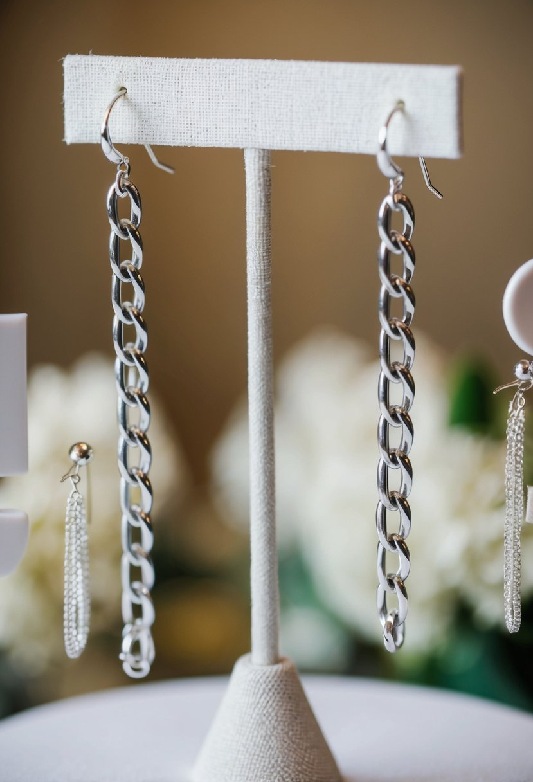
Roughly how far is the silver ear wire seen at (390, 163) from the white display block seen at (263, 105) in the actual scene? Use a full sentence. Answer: The direct distance between the silver ear wire seen at (390, 163) and the white display block seen at (263, 105) works out to 0.8 inches.
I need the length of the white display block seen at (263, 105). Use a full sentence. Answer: At its longest, the white display block seen at (263, 105) measures roughly 2.2 inches.
